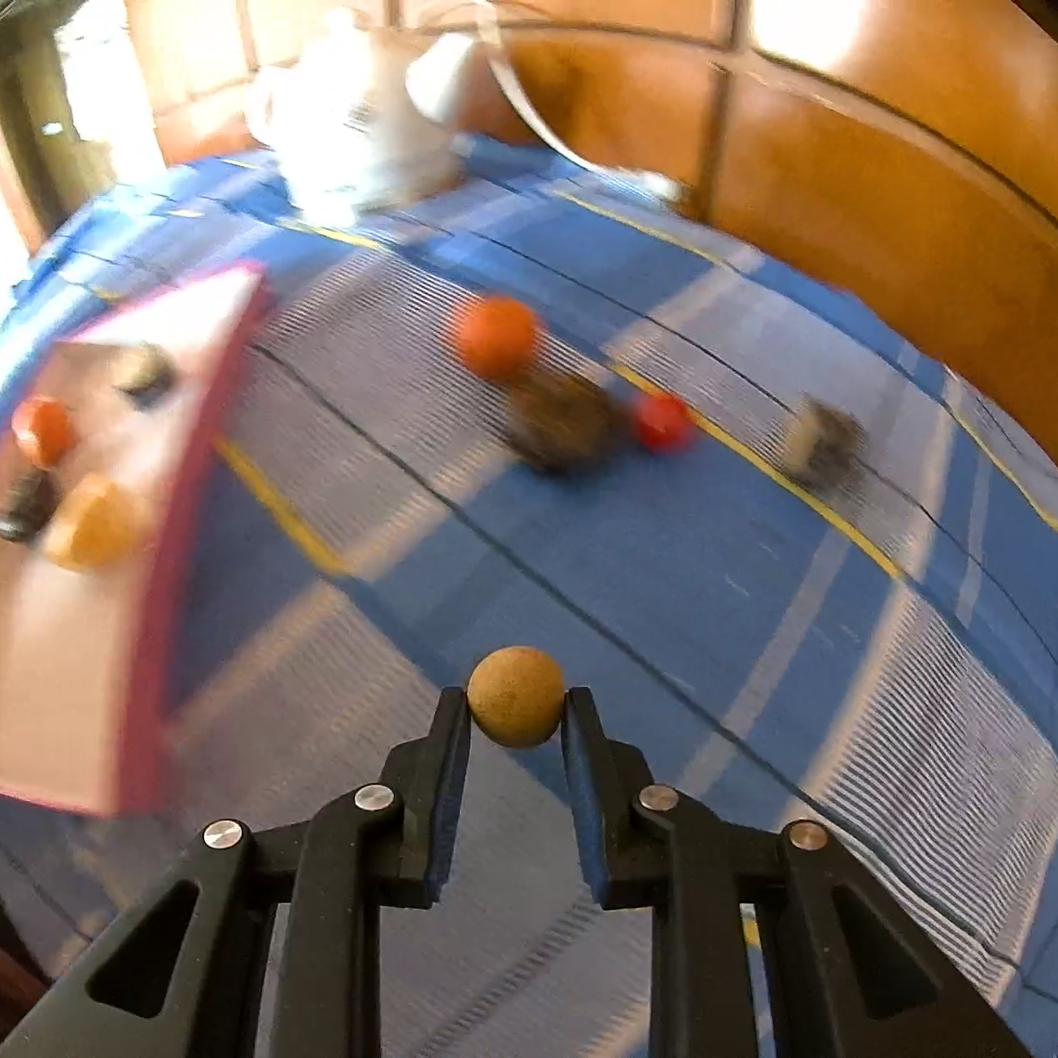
Consider the blue checked cloth at pixel (924, 659). Is the red tomato at pixel (662, 420) to its right or its left in the image?
=> left
In comparison with the blue checked cloth at pixel (924, 659), is the small tan round fruit at pixel (518, 684) positioned left or right in the photo?
=> left
In camera depth, does carrying the red tomato at pixel (662, 420) to the small tan round fruit at pixel (518, 684) take it farther from the lens or closer to the lens?
=> closer
The red tomato at pixel (662, 420) remains still. In the picture, must the small tan round fruit at pixel (518, 684) travel down or up to get to it?
=> up
Which way does the blue checked cloth at pixel (924, 659) have to go in the picture to reach the red tomato at pixel (662, 420)? Up or down?
=> up
